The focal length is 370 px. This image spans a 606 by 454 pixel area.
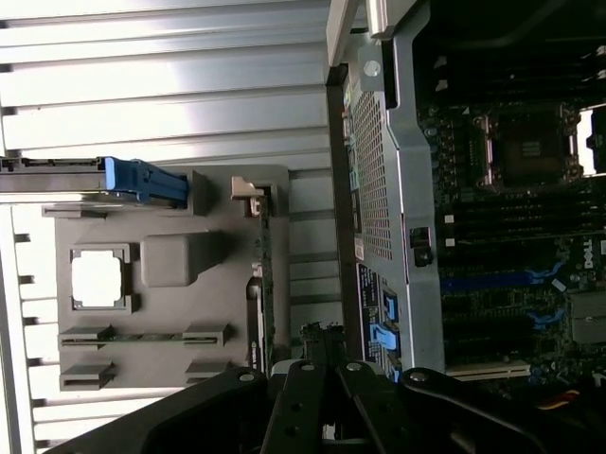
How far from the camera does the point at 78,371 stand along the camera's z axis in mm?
330

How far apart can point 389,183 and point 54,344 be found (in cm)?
35.0

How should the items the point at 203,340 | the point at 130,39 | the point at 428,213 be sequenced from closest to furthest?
the point at 428,213 → the point at 203,340 → the point at 130,39

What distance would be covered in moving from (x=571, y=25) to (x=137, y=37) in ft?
1.239

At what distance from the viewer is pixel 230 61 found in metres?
0.348

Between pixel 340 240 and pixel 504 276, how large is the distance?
151 mm

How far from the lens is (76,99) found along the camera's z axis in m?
0.349

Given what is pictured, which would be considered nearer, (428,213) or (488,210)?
(428,213)

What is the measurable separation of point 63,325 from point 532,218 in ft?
1.456

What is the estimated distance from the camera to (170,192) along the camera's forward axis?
10.78 inches

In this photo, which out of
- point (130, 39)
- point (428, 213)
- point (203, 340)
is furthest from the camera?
point (130, 39)

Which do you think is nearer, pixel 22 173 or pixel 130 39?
pixel 22 173

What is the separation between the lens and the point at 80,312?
33.3cm

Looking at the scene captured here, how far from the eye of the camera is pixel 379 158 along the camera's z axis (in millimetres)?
222

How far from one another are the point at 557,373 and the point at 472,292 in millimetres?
111

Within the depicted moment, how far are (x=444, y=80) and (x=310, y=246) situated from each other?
185 millimetres

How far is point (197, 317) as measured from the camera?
349mm

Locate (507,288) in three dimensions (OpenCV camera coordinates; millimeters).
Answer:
(187, 52, 338)

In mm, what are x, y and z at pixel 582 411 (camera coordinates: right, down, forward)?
(245, 157, 321)

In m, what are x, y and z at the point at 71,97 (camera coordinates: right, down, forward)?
(-0.219, -0.127, 0.349)

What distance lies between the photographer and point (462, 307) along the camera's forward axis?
33.8 cm

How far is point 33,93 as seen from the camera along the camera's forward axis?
13.76 inches

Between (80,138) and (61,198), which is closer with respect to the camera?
(61,198)
